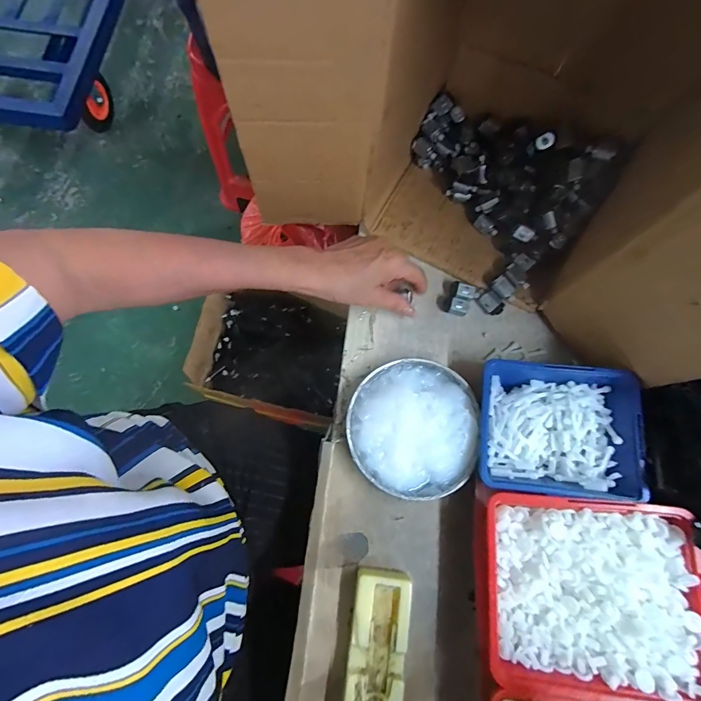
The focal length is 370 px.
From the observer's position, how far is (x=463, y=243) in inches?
17.54

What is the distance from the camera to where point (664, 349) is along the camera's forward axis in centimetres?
30.4

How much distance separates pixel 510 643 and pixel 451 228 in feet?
1.372

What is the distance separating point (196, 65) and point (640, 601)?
1.148m

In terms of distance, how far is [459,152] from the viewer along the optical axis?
18.00 inches

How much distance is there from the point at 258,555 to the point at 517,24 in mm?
642

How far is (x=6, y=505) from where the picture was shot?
16.8cm

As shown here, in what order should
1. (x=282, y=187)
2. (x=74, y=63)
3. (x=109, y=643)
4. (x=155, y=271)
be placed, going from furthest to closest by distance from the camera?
1. (x=74, y=63)
2. (x=282, y=187)
3. (x=155, y=271)
4. (x=109, y=643)

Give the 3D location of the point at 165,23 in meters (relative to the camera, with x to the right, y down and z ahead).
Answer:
(-0.696, -1.230, 1.396)

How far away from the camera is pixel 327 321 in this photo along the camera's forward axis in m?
0.779

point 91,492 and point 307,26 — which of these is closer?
point 91,492

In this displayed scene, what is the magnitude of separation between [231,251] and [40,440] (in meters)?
0.202

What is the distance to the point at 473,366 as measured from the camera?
413 mm

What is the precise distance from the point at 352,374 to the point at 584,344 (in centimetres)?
24.5

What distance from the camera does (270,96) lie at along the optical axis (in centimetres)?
27.7

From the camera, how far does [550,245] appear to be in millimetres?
419

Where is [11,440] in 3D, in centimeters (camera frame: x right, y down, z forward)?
(-17.4, 4.6, 19.1)

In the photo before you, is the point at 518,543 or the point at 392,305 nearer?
the point at 518,543

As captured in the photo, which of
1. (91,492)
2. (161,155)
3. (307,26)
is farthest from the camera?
(161,155)

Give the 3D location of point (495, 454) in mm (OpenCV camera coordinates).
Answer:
(143, 103, 367)

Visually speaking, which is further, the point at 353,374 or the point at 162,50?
the point at 162,50

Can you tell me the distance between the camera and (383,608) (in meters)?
0.336

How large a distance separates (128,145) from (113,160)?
0.076 metres
